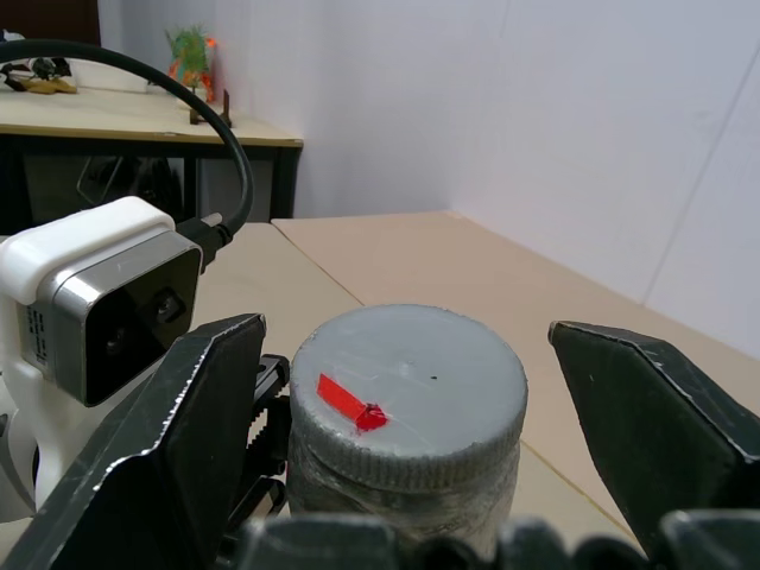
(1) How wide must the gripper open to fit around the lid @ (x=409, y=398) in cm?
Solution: ~4.4 cm
